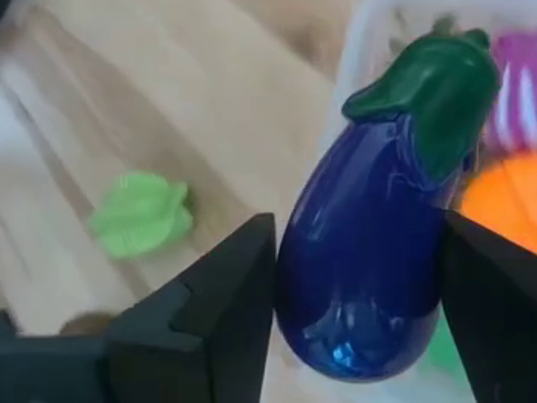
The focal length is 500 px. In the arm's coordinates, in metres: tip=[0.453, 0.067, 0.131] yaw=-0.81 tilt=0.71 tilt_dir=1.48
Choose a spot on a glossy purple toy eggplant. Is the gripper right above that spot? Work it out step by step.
Glossy purple toy eggplant: at (376, 242)
Spot straight below the gripper: (355, 230)
Gap right in the picture ≈ 0.012 m
Gap up in the picture ≈ -0.002 m
Picture right, in the arm's axes = (cos(yaw), sin(yaw)) = (cos(-0.81), sin(-0.81)) = (0.689, -0.724)
Picture up, in the arm's axes = (-sin(yaw), cos(yaw)) = (0.724, 0.689)
Move = gap right · picture right + gap up · picture up = 0.012 · (0.689, -0.724) + (-0.002) · (0.724, 0.689) = (0.007, -0.010) m
Goal = tip + move = (0.453, 0.067) + (0.007, -0.010) = (0.460, 0.057) m
Length of the move = √(0.007² + (-0.010)²) = 0.012 m
Lined up (within 0.02 m)? 0.012 < 0.02, so yes
